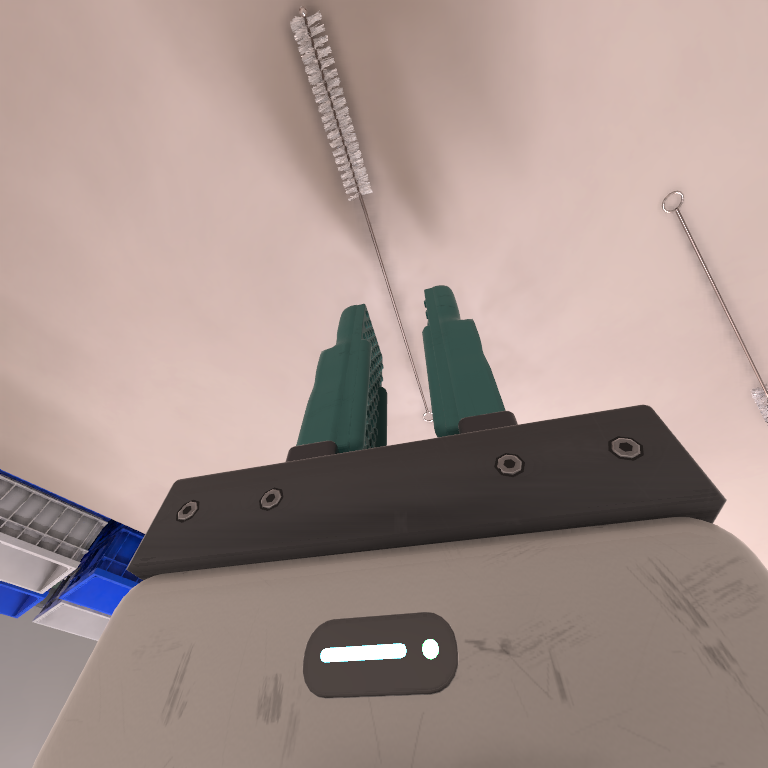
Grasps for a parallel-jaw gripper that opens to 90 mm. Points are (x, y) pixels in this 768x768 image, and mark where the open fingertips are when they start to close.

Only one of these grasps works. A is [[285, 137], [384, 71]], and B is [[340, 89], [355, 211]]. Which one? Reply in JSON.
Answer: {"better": "A", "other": "too_narrow"}

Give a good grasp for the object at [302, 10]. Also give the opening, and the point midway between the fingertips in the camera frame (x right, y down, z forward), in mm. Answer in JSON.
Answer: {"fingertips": [[301, 171], [398, 139]], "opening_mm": 46, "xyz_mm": [-16, -103, 162]}

